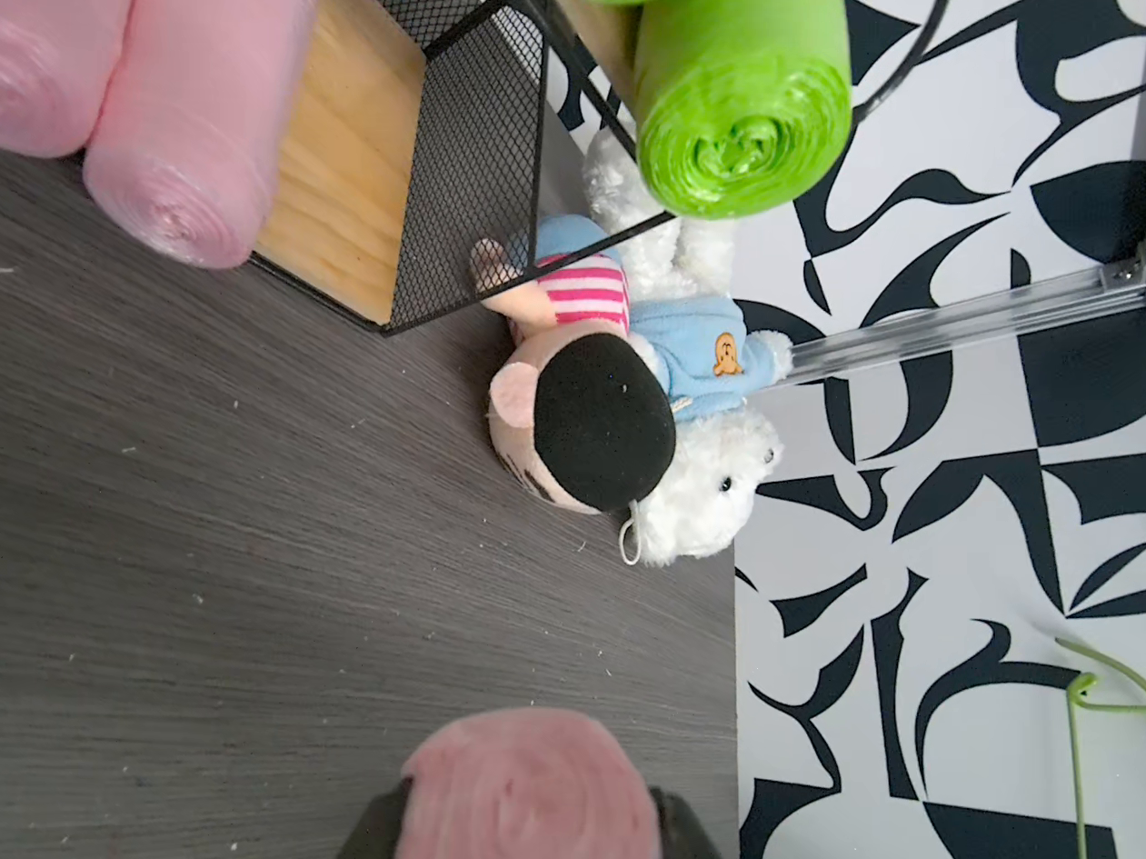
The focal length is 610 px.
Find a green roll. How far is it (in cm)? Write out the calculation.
Location: (741, 48)
Edges: (636, 93), (850, 88)
Apparent size = sqrt((850 - 636)**2 + (93 - 88)**2) = 214 px
Physical size ~ 4.7 cm
Depth = focal length * physical size / apparent size = 610 * 4.7 / 214 = 13.4 cm
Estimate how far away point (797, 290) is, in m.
0.667
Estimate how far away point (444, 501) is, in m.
0.326
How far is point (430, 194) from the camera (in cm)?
29.9
